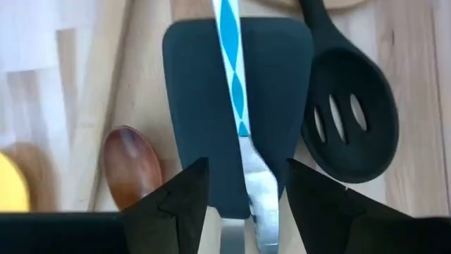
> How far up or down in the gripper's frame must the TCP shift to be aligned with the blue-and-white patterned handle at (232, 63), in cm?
Go 4.5 cm up.
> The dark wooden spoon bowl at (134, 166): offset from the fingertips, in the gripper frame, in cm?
The gripper should go 7.1 cm left, 2.1 cm down and 3.6 cm forward.
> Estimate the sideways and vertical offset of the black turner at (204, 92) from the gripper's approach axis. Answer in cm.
The in-plane displacement from the gripper axis to the black turner at (204, 92) amounts to 2.2 cm left and 3.0 cm up.
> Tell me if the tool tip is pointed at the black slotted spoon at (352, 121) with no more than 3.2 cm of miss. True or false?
false
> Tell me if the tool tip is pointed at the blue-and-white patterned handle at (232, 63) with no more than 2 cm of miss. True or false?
false
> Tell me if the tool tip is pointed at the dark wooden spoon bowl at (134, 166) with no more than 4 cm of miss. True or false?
false
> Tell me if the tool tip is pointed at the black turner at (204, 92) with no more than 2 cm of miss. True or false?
false
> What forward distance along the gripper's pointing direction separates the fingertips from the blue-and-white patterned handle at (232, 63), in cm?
1.9 cm forward.
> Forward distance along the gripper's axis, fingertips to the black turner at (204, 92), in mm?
Roughly 25 mm ahead of the tips.
